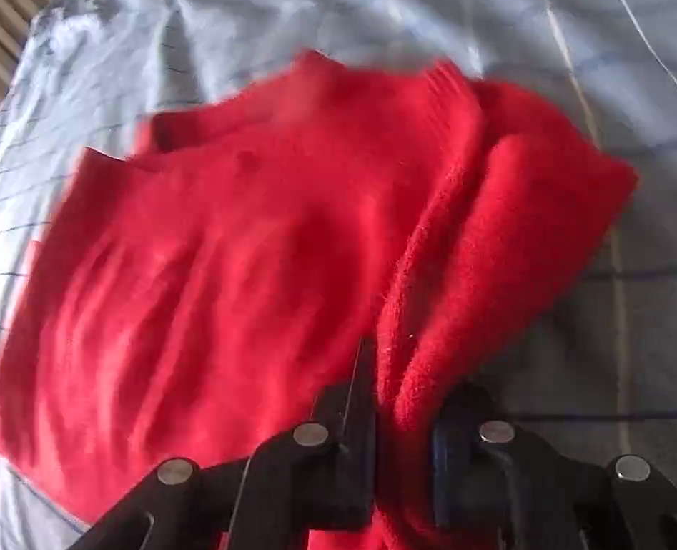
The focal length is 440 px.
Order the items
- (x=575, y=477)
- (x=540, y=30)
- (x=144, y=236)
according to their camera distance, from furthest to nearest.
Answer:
(x=144, y=236) > (x=540, y=30) > (x=575, y=477)

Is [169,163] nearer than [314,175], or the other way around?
[314,175]

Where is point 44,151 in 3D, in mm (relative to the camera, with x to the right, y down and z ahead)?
(-368, -138, 438)

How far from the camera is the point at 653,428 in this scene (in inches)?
4.44

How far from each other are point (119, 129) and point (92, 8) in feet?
2.031

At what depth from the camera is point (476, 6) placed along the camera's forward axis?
0.217 meters

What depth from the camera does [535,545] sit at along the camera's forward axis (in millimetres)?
51

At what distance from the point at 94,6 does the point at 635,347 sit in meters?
1.025

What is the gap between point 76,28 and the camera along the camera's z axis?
686 millimetres

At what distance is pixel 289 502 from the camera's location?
0.066 m

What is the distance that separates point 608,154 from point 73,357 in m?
0.293

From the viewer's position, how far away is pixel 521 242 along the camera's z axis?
120 millimetres

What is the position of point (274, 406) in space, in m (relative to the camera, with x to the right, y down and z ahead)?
(-0.025, 0.049, 0.158)

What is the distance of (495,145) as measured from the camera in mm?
143

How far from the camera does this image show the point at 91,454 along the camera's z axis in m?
0.195

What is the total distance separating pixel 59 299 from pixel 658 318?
12.98 inches

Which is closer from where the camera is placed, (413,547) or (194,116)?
(413,547)

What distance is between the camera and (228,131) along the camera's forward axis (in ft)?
0.834

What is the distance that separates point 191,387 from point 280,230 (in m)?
0.079

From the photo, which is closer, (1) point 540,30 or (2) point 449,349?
(2) point 449,349

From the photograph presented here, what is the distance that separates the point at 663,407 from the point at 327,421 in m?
0.113

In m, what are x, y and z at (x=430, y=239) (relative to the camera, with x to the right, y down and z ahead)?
(0.028, -0.011, 0.132)

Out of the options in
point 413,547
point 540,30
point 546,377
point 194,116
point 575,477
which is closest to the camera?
point 575,477
